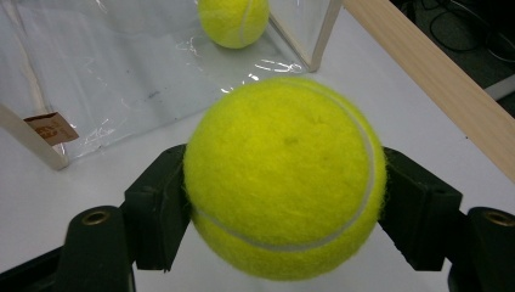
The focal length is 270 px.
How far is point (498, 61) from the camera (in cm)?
124.6
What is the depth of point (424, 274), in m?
0.20
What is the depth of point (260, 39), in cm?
28.5
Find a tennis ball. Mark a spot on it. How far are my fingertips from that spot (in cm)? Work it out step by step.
Where the fingertips would meet: pixel (277, 160), depth ≈ 11.2 cm
Tennis ball: pixel (284, 172), depth ≈ 7.1 cm
Forward = object depth − fingertip depth = 7.1 − 11.2 = -4.1 cm
Right of the fingertips ≈ -0.1 cm
Down from the fingertips ≈ 0.1 cm
Straight-line distance = √(forward² + right² + down²) = √((-4.1)² + (-0.1)² + 0.1²) = 4.1 cm
